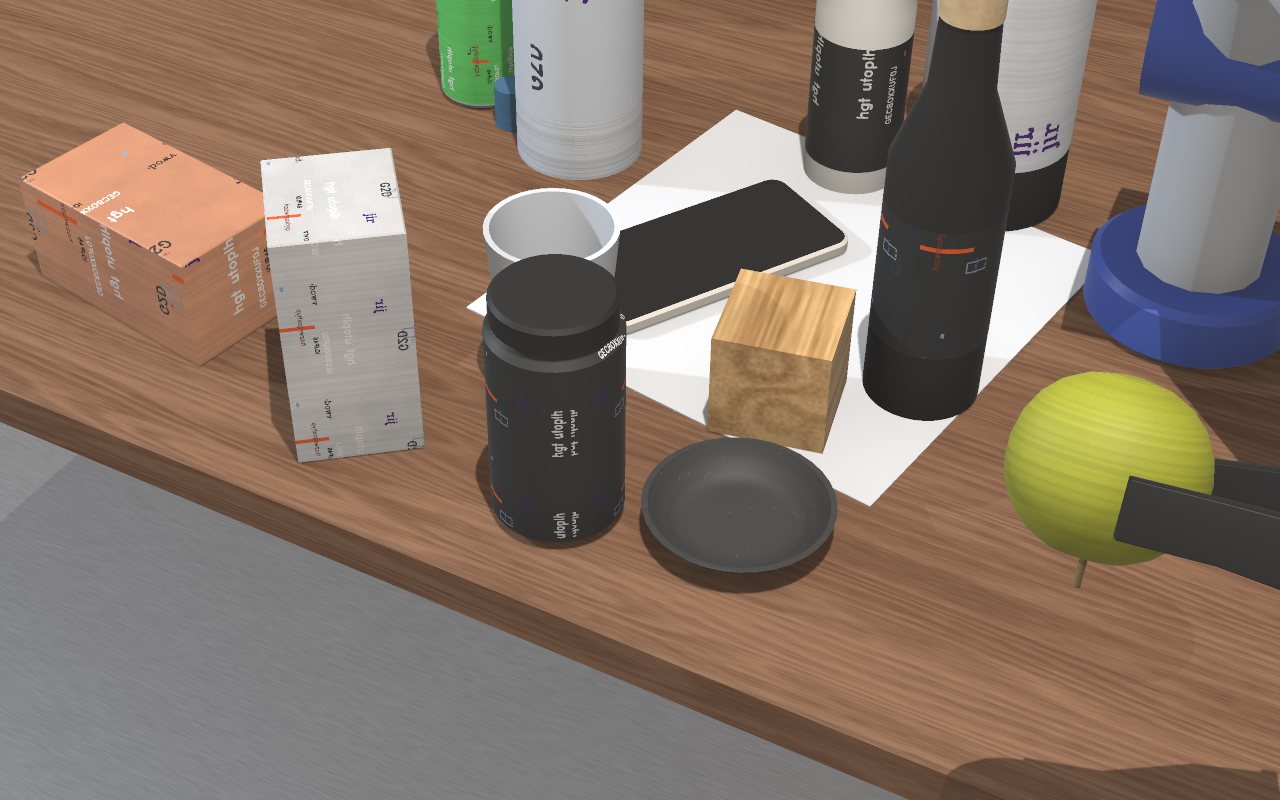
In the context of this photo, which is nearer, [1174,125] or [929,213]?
[929,213]

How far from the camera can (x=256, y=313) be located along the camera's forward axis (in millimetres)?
995

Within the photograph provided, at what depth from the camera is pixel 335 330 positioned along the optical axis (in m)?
0.873

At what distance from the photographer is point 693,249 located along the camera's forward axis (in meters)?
1.046

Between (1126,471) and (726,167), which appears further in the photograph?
(726,167)

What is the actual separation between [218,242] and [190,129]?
0.229 m

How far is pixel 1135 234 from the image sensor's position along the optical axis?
1.016 metres

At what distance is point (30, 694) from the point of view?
6.177ft

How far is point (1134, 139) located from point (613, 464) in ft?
1.554

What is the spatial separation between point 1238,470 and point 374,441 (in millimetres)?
444

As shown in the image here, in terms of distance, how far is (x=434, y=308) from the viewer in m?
1.017

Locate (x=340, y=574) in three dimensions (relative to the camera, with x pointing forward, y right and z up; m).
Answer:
(2.015, -0.322, -0.188)

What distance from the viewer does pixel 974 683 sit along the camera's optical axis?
2.682ft

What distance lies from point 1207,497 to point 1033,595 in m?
0.313

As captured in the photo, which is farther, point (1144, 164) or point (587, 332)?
point (1144, 164)

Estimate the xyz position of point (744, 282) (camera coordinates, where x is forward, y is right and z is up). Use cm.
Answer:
(93.8, 5.2, 5.9)

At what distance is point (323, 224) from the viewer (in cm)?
84.9
